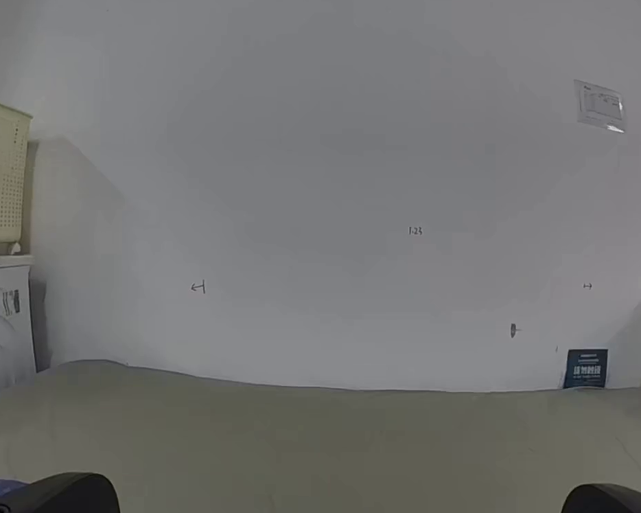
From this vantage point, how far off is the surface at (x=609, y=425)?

Around 70.7 centimeters

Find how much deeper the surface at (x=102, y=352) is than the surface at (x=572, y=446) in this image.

Around 53.3 centimeters

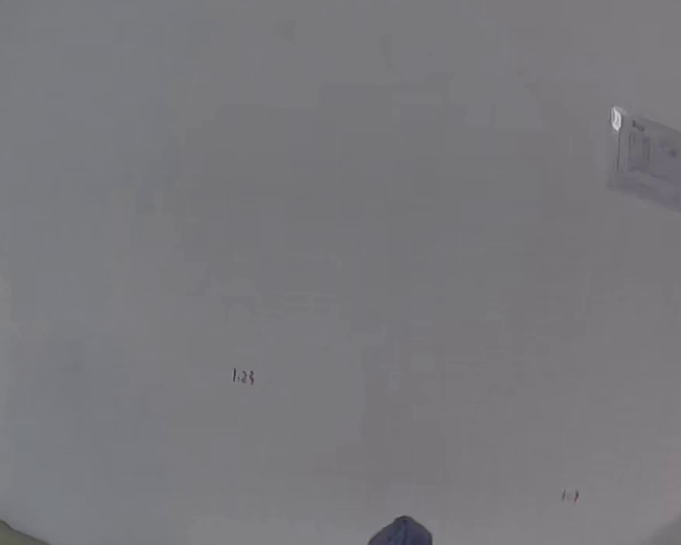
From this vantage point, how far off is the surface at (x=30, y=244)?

Around 79.0 centimeters

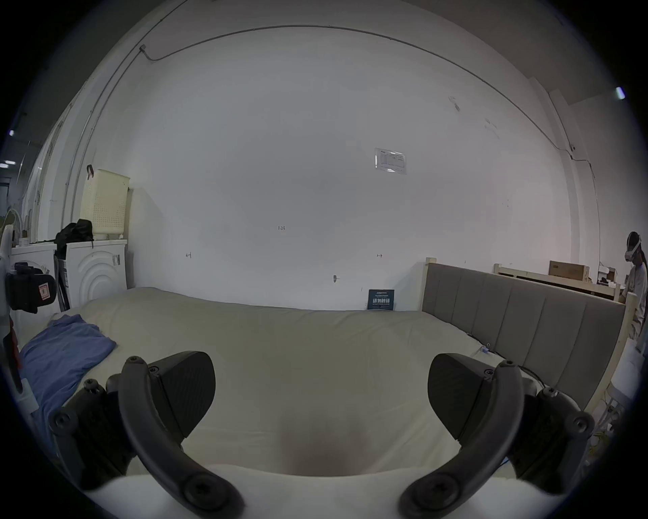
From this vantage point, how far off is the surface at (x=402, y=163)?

Around 112.5 centimeters

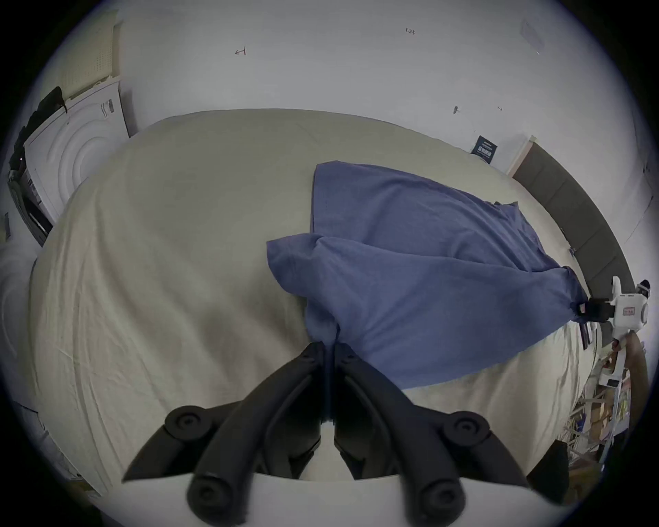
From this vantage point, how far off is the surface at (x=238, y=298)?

Around 16.2 centimeters

